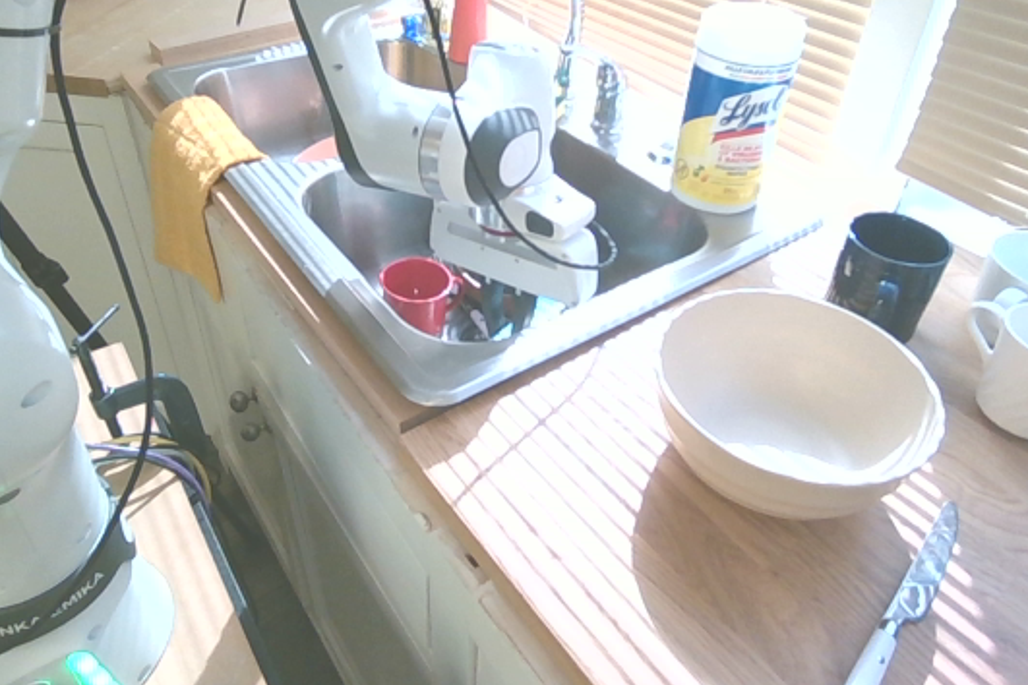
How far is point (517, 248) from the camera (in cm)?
78.8
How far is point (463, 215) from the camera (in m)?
0.817
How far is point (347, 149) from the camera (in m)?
0.690
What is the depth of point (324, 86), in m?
0.646
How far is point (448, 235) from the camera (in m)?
0.846
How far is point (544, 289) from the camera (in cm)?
78.2
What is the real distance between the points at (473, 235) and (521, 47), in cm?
22.0
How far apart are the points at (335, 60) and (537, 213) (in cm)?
23.8
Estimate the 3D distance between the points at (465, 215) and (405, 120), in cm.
18.2
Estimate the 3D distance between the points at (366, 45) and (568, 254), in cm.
26.9
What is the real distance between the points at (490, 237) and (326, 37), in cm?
29.6
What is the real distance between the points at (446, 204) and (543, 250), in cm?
12.6
